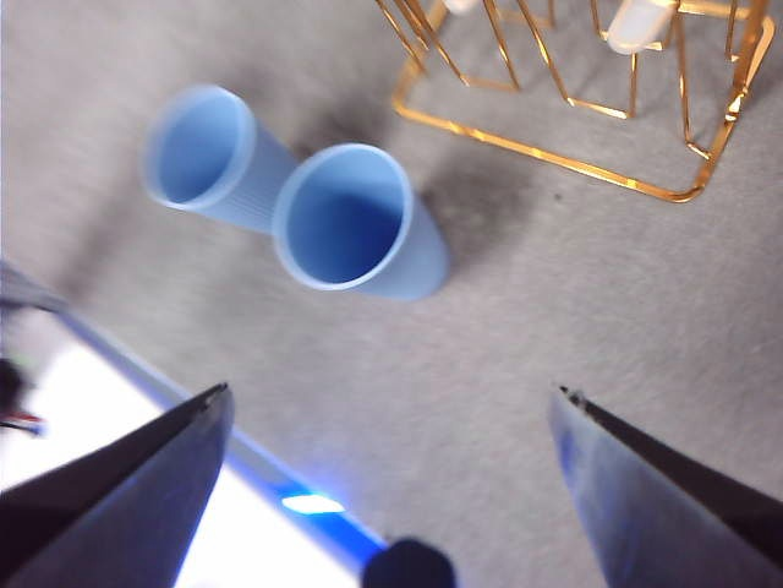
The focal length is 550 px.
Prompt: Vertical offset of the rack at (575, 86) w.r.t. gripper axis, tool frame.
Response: 2.6 in up

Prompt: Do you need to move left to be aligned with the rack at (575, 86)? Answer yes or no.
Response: no

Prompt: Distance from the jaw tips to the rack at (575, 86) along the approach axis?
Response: about 11.2 in

